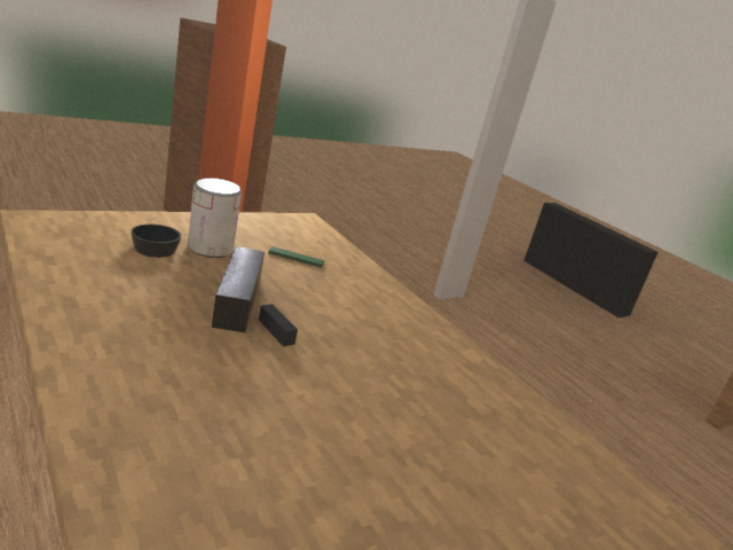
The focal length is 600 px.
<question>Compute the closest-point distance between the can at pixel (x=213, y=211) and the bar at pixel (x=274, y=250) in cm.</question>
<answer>5.9 centimeters</answer>
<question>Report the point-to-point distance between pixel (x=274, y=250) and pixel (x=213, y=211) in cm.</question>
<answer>13.9 centimeters</answer>
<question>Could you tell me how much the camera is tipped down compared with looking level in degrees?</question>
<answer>23°</answer>
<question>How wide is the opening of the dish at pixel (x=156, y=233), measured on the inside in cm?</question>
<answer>6.7 centimeters</answer>
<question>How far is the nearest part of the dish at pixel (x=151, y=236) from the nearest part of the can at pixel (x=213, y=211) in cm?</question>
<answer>1.4 centimeters</answer>
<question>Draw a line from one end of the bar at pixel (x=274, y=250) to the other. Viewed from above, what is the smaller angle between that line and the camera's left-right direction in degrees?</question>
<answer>10°</answer>
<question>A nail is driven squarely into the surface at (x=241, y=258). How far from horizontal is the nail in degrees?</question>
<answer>90°</answer>
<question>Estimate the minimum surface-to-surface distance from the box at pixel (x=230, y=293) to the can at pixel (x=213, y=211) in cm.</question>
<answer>5.7 centimeters</answer>
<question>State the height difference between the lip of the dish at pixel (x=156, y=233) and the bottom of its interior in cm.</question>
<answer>2.3 centimeters</answer>
